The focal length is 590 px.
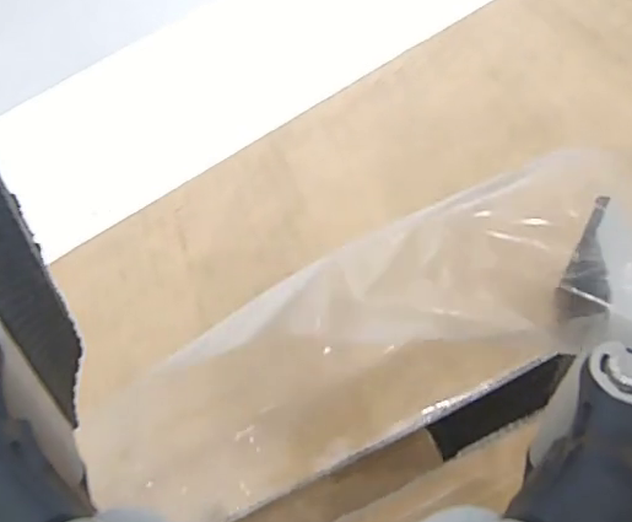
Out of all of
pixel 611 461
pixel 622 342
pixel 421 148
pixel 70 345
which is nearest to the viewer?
pixel 611 461

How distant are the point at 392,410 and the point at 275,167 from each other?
9.6cm

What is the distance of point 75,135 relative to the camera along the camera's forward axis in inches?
18.48

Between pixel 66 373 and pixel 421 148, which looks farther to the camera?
pixel 421 148

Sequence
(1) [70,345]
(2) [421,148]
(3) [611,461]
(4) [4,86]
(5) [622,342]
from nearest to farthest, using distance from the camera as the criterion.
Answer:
(3) [611,461] → (5) [622,342] → (1) [70,345] → (2) [421,148] → (4) [4,86]

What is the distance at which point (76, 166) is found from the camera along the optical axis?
1.511 ft

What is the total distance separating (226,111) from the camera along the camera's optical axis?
0.430 m

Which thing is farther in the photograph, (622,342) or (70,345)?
(70,345)

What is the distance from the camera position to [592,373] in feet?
0.289

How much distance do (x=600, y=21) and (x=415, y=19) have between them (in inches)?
9.16

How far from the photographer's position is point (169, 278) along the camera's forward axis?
8.36 inches

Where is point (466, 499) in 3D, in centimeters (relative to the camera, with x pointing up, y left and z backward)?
(-6.1, -3.9, -16.1)

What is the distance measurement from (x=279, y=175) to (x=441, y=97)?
6.4 cm

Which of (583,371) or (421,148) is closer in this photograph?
(583,371)

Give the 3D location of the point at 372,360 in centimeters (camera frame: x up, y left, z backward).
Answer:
(-2.6, -1.5, -16.2)

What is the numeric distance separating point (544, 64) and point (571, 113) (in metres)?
0.022

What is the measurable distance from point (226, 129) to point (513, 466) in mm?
328

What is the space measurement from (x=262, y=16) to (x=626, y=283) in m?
0.405

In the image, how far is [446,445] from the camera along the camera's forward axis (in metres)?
0.167

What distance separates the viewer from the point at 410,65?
20.8 cm

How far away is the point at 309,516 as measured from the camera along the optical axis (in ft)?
0.566

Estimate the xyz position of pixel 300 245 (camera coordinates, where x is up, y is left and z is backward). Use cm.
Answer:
(0.6, 0.5, -20.0)

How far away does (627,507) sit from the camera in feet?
0.244
